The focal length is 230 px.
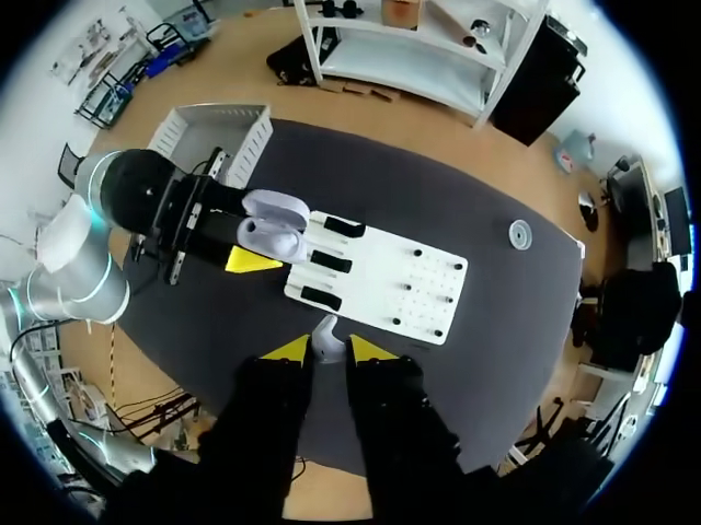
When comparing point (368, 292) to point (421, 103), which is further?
point (421, 103)

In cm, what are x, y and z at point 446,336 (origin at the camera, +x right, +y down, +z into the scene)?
(19.3, 14.4, 36.0)

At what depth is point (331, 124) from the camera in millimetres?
1262

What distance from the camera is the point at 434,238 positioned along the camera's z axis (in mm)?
386

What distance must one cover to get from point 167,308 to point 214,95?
192.6 cm

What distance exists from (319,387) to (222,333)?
0.694 feet

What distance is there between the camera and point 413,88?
3.573ft

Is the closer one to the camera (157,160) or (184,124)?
(157,160)

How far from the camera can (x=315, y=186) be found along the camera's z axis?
1.374 ft

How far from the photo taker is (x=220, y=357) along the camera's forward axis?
1.279 ft

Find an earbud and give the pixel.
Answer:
(325, 331)

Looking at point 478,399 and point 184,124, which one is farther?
point 184,124

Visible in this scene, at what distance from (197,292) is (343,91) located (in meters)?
1.525

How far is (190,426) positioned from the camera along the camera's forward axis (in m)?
1.069

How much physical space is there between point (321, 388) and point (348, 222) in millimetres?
303

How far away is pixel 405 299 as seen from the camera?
14.62 inches

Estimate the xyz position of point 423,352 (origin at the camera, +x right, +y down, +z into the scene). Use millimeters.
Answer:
(151, 172, 361)

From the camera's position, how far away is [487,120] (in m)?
1.178
